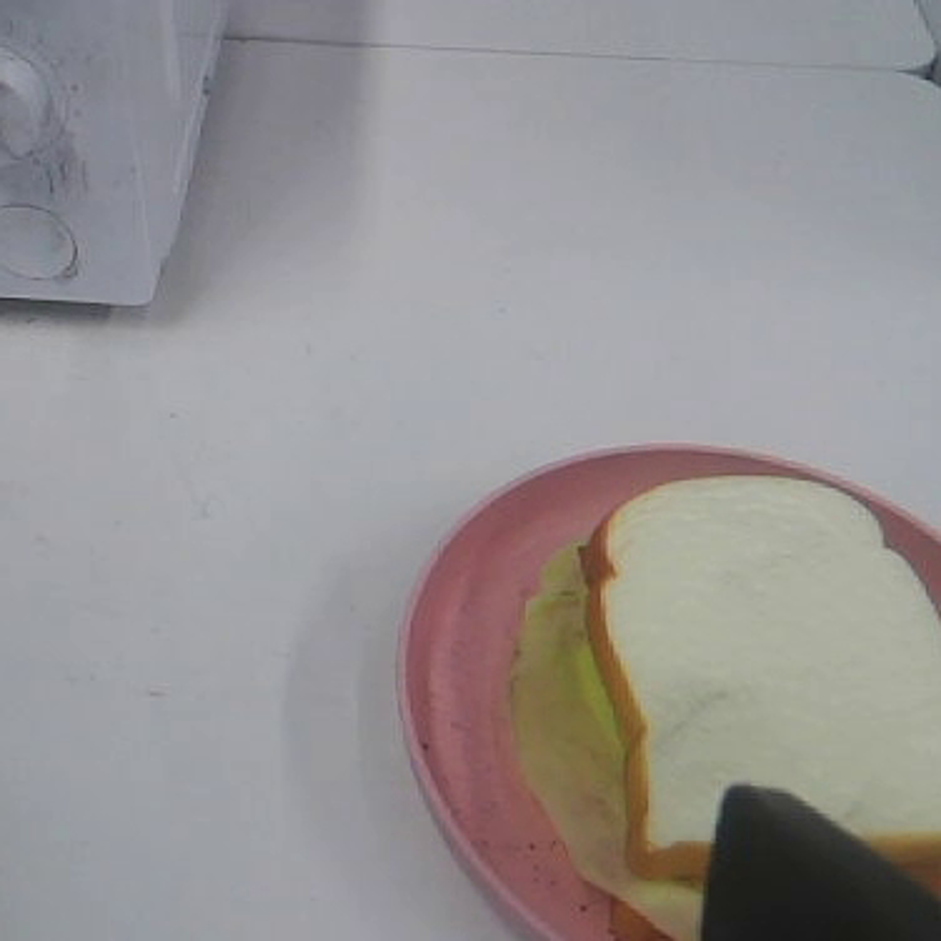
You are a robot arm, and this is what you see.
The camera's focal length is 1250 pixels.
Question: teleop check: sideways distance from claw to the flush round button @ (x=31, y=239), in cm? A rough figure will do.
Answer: left: 12

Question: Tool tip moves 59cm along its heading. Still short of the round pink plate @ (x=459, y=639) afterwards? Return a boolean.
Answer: False

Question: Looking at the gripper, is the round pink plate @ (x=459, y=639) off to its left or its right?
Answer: right

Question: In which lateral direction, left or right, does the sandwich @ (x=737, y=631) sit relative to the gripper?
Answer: right

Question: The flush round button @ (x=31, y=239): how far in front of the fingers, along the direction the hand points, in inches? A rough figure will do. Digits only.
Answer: 16

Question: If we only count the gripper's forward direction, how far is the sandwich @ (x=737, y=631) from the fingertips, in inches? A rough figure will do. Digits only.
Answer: 9

